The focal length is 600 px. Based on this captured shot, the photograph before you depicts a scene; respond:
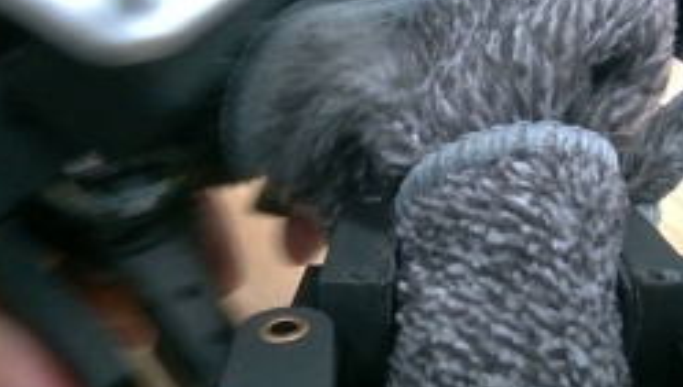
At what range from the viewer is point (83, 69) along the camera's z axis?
0.087m

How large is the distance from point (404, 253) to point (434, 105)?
2.4 centimetres

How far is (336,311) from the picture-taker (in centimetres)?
7.4

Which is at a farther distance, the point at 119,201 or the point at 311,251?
the point at 311,251

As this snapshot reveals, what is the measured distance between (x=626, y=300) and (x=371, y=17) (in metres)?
0.057

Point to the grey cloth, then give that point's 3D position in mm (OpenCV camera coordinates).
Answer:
(514,75), at (25, -17, 85)

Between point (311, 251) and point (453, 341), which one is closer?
point (453, 341)

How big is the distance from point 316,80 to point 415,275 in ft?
0.115

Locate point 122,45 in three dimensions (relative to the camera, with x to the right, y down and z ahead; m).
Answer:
(-0.022, -0.015, 0.066)

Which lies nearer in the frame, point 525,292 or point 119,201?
point 525,292

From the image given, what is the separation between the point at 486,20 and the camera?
0.288 feet

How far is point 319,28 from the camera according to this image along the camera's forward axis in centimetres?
9.5

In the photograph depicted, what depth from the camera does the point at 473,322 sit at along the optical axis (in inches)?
2.77

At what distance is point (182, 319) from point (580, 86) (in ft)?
0.258

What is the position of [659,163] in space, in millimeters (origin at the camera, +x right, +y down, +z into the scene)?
(53, -5, 93)

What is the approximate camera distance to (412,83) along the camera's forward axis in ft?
0.298

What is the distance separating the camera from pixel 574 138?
79 millimetres

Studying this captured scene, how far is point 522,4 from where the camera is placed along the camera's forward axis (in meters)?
0.086
